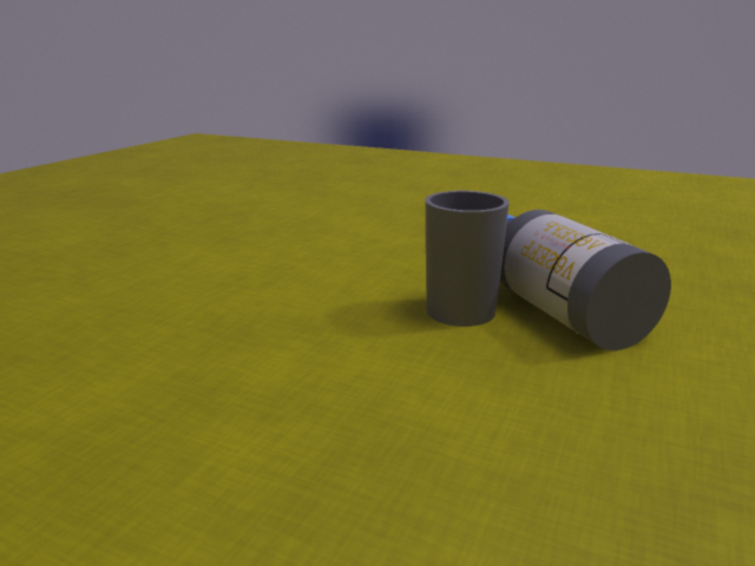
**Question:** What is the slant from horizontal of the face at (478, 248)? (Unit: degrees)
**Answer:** 88 deg.

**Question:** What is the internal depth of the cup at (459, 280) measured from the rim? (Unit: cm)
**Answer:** 6.6 cm.

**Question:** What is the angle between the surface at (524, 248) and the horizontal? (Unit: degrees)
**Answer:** 61 deg.

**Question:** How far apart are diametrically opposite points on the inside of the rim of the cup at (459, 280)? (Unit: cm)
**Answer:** 4.1 cm.

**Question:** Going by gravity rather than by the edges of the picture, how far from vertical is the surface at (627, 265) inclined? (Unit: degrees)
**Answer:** 0 deg.

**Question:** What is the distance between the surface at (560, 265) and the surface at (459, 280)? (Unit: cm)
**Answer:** 5.4 cm.

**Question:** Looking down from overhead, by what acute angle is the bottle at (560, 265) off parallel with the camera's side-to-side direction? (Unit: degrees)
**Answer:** 68 deg.

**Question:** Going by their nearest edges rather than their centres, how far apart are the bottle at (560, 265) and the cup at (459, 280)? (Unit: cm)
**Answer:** 0.6 cm.

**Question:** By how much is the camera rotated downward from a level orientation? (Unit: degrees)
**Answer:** 22 deg.

